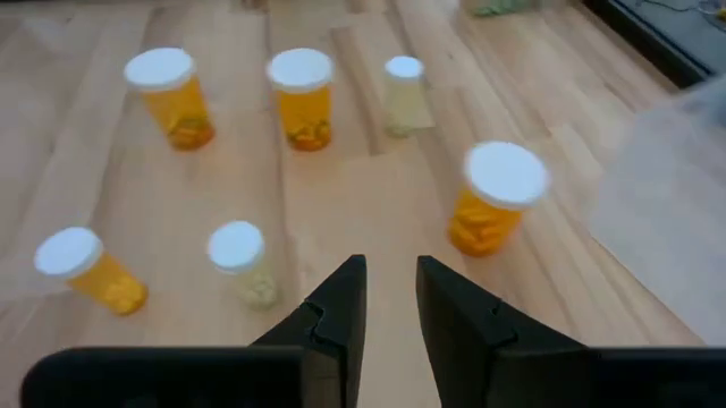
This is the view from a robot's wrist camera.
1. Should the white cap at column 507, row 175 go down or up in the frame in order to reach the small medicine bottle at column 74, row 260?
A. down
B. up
A
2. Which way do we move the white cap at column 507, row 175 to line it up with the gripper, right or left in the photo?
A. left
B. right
A
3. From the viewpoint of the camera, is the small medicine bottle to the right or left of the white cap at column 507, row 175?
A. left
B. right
A
